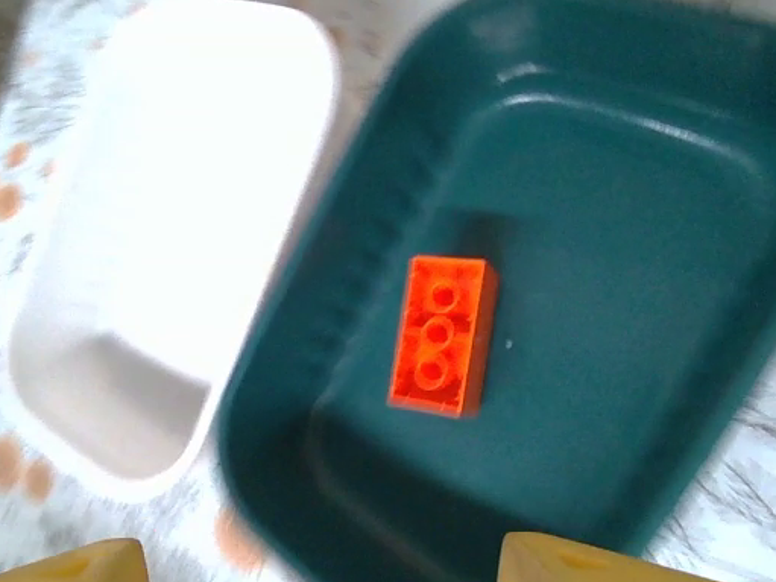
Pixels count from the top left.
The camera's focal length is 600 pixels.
Need depth of the dark teal container from the camera. I need it in m.

0.253m

Need depth of the orange lego from the camera. I need it in m.

0.253m

Grasp planning: width of the orange lego? I need it in m.

0.039m

What's the biggest dimension of the orange lego? I need it in m.

0.065m

